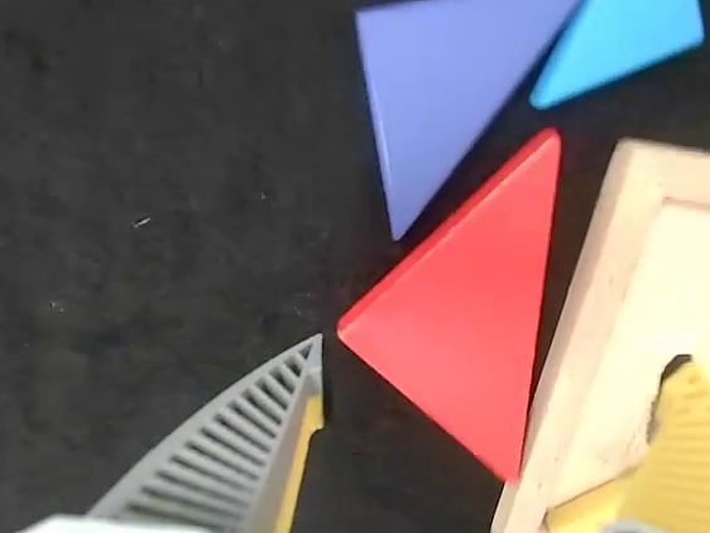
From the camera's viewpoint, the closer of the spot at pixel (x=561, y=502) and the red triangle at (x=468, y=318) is the red triangle at (x=468, y=318).
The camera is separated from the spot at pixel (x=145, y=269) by 14.2 cm.
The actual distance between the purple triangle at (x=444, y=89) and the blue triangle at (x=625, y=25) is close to 3.7 cm.
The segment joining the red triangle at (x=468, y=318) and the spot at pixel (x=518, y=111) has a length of 4.8 cm.
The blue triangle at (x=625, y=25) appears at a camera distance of 11.4 cm.
